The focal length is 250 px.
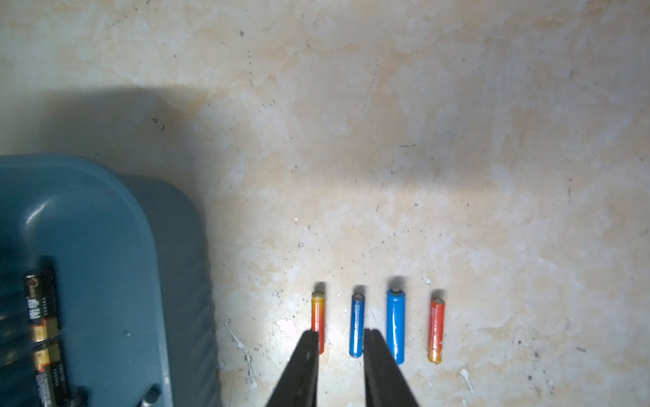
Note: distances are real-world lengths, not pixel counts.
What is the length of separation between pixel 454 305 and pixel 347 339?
86 mm

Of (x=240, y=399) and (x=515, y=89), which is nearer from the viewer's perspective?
(x=515, y=89)

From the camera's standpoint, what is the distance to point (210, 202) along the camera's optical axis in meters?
0.190

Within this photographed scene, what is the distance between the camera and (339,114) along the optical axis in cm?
18.3

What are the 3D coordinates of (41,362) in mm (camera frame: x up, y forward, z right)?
(-110, 186, -211)

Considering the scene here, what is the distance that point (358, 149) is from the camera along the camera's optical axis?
184mm

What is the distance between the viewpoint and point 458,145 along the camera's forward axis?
0.181 metres

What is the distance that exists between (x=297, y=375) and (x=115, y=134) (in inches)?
8.48

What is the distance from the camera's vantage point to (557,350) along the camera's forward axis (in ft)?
0.609

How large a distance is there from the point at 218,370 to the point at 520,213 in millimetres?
260

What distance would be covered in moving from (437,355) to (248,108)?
0.725 feet

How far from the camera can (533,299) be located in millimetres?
184

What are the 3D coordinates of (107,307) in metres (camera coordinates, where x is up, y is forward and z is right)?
(-0.076, 0.194, -0.170)

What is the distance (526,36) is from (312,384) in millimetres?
243

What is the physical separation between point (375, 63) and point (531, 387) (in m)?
0.261

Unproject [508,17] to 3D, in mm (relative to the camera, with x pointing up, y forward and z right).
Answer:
(125, 175, 132)

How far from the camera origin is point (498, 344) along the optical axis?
0.187 m

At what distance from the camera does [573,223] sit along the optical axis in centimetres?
18.0

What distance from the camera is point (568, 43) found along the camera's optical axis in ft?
0.571
